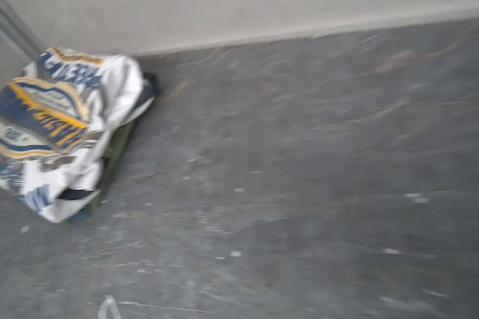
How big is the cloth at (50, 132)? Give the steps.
Actual size ≈ 19.8 cm
Opposite edges: (10, 192), (105, 55)
Size in pixels = √((105 − 10)² + (192 − 55)²) = 167 px
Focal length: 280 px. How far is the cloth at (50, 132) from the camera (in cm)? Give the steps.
Distance from the camera = focal length × actual size ÷ size in pixels = 280 × 19.8 ÷ 167 = 33.2 cm
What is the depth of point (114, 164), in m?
0.39
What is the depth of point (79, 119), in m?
0.35
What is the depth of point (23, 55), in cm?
58.9
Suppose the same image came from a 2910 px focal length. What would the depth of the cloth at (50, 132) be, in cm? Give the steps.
Distance from the camera = focal length × actual size ÷ size in pixels = 2910 × 19.8 ÷ 167 = 345.0 cm
